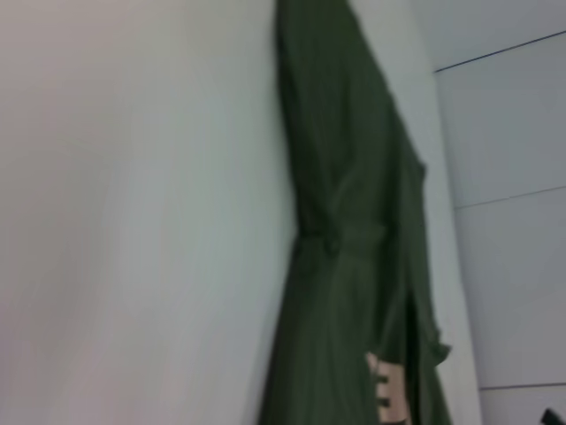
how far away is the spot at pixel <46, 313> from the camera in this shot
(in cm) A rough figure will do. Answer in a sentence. Along the camera's viewing axis, the spot at pixel <46, 313> is 19 cm out.
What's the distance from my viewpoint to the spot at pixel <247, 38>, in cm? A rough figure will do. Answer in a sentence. From the viewpoint of this photo, the spot at pixel <247, 38> is 39 cm away.
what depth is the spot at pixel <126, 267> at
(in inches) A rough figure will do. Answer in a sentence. From where the picture was taken, the spot at pixel <126, 267> is about 9 in away.
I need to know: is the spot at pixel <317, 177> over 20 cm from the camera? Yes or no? yes
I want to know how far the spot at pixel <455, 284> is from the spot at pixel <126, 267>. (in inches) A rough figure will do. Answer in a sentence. The 3D distance between the spot at pixel <455, 284> and the spot at pixel <126, 267> comes to 34 in.
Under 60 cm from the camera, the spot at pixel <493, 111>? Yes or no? no
